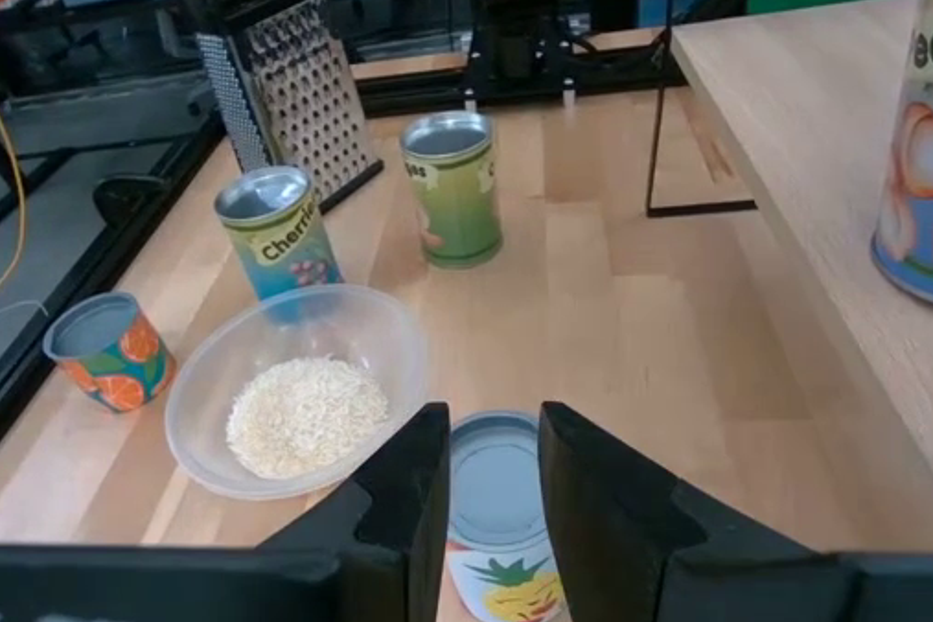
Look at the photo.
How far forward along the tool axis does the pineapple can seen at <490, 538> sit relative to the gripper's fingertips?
about 3.5 inches
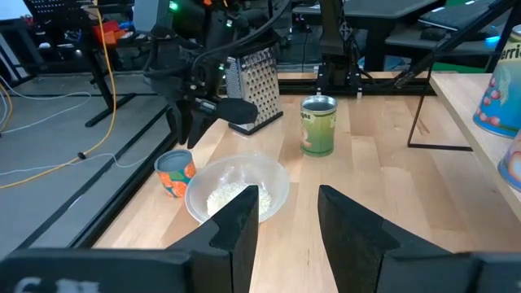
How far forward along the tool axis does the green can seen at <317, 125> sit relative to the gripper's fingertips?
about 14.3 inches
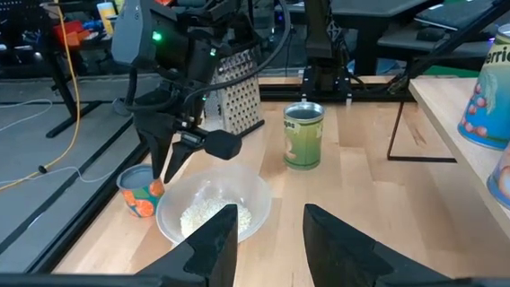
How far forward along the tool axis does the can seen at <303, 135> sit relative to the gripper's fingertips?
about 14.3 inches
